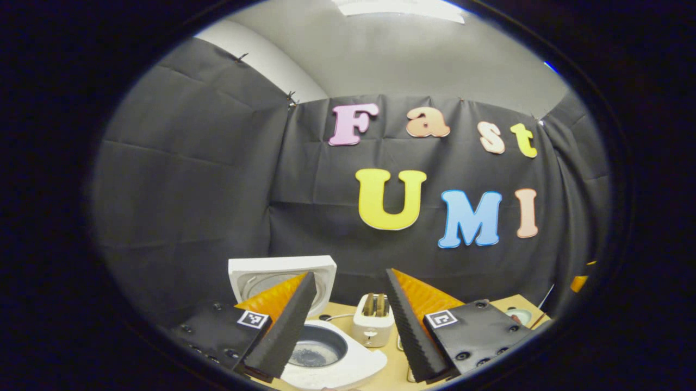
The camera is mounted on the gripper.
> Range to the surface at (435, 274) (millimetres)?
766
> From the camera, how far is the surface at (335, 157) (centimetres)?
100.6
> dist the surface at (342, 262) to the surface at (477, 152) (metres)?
1.064
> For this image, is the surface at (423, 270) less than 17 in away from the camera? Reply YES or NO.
NO.
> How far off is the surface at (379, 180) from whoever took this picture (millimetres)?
915
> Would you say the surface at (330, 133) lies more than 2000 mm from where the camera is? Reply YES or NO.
NO.
